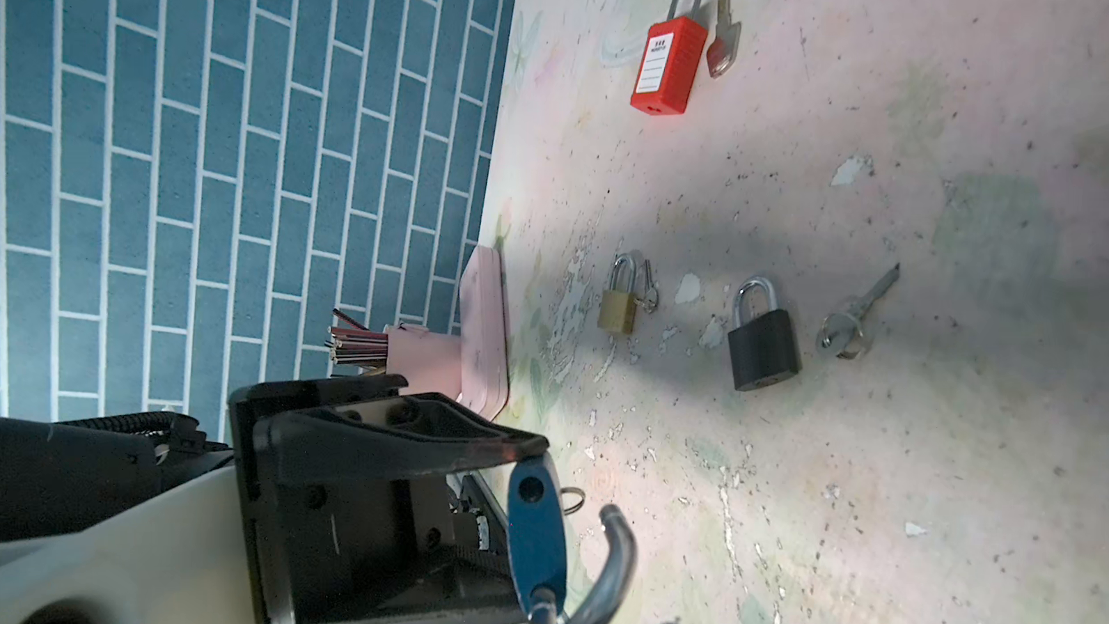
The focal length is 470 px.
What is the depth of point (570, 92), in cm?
45.6
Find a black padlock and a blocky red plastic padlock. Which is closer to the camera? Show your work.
Black padlock: at (764, 351), depth ≈ 21.7 cm
Blocky red plastic padlock: at (675, 40), depth ≈ 28.3 cm
Compare the depths: 21.7 < 28.3
Closer to the camera: black padlock
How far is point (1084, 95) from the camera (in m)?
0.140
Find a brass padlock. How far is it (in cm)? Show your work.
Position in the image: (619, 301)
Opposite edges: (613, 334), (626, 253)
Span in the image = √((626 - 613)² + (334 - 253)²) = 82 px
True span ≈ 5.6 cm
Distance = focal length · true span / span in the image = 470 · 5.6 / 82 = 32.1 cm
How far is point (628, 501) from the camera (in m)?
0.316
